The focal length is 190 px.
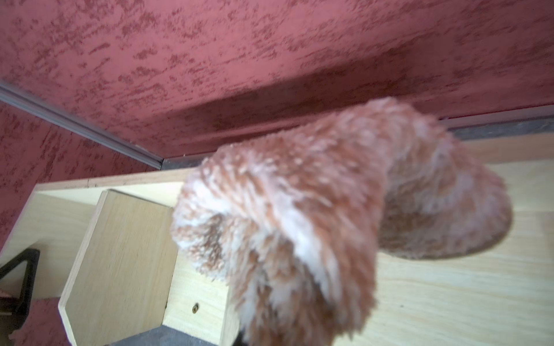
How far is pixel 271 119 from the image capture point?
51.2 cm

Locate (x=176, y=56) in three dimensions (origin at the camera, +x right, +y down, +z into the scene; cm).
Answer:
(-18.3, -19.5, 36.3)

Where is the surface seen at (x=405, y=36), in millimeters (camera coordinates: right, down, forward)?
(200, -187, 294)

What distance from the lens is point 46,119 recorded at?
55.2 centimetres

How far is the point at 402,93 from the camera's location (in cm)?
39.2

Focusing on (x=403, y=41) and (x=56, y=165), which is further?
(x=56, y=165)

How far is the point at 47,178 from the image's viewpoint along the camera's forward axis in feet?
1.816

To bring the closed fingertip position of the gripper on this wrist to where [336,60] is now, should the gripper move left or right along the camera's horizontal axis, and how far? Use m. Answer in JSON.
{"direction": "right", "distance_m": 0.110}

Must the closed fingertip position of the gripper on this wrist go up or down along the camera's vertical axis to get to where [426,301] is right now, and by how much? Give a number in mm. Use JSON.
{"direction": "down", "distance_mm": 51}

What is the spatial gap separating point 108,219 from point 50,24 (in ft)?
1.161

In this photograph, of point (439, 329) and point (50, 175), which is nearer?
point (439, 329)

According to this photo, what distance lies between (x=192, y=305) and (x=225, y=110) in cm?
39.2

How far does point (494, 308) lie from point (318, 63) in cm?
35.2

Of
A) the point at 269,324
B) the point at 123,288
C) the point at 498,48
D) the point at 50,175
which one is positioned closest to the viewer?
the point at 269,324

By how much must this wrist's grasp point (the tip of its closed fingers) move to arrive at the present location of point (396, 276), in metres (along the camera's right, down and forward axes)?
(0.108, 0.039, 0.077)

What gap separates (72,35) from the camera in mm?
342

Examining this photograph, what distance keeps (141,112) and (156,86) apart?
14.4 cm

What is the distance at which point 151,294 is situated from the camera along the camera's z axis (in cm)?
25.9

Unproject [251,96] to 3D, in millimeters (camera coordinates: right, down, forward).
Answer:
(-51, -154, 441)

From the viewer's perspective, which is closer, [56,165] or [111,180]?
[111,180]

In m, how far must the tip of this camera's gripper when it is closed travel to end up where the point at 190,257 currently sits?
0.043

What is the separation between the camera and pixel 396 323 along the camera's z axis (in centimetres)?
16.2

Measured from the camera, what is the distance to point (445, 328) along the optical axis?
0.495ft

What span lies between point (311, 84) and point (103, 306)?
0.438 meters

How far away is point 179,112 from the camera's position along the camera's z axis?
0.522 m

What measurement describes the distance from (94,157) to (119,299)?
0.628m

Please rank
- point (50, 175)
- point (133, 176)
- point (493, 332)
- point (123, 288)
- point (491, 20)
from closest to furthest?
point (493, 332) < point (133, 176) < point (123, 288) < point (491, 20) < point (50, 175)
